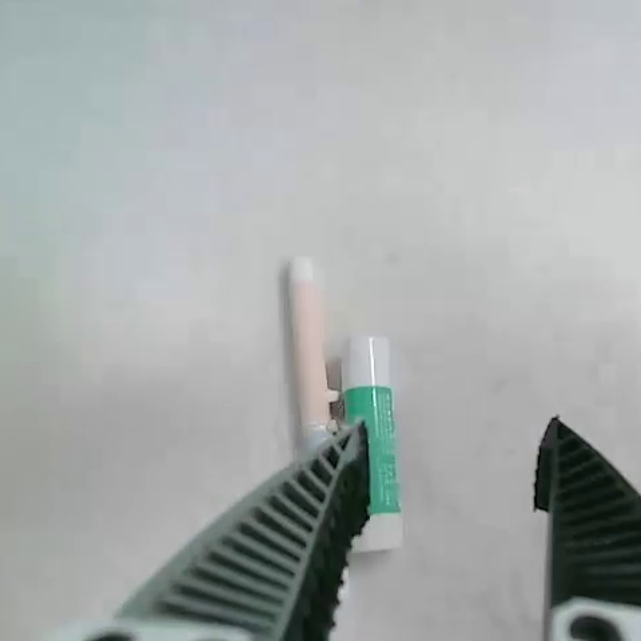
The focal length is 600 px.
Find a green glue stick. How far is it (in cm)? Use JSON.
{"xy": [367, 394], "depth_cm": 23.3}
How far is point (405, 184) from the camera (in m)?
0.283
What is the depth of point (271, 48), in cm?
30.9
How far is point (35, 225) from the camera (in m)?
0.271
